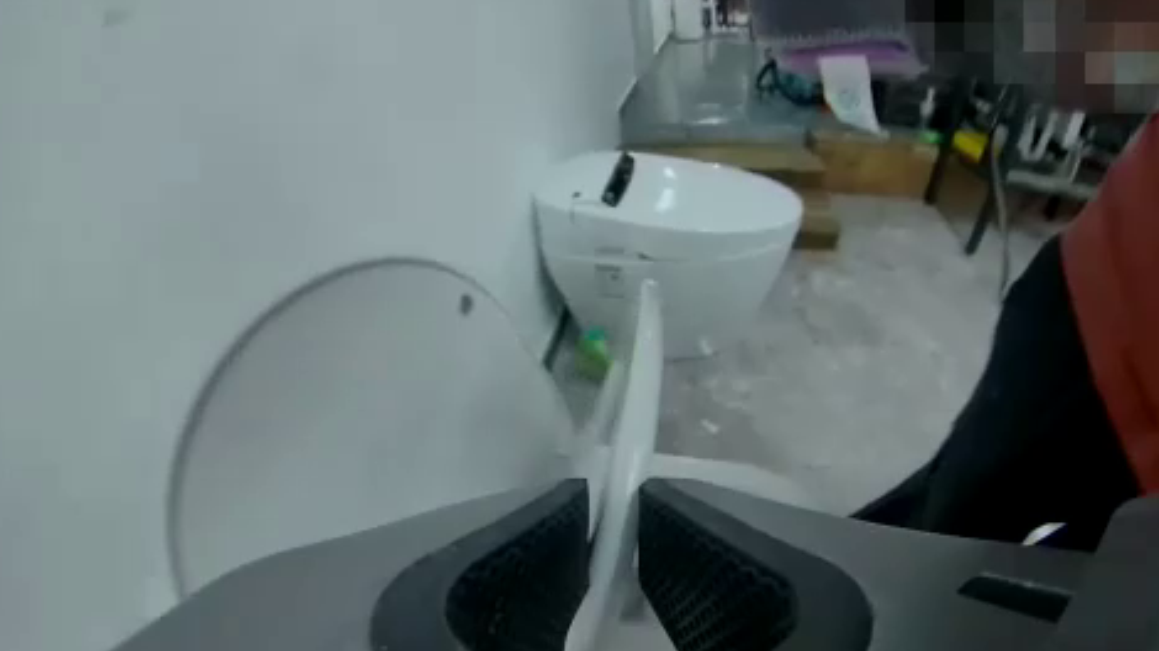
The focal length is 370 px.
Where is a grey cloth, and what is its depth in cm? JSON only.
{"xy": [859, 6], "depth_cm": 9.3}
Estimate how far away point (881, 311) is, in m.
1.11
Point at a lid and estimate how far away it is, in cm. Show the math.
Position in the image: (669, 205)
Endpoints: (536, 198), (799, 215)
Apparent size = √((799 − 536)² + (215 − 198)²) = 264 px
Actual size ≈ 62.1 cm
Distance = focal length × actual size / apparent size = 370 × 62.1 / 264 = 87.0 cm
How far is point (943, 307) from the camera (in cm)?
108.1
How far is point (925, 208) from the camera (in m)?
1.53
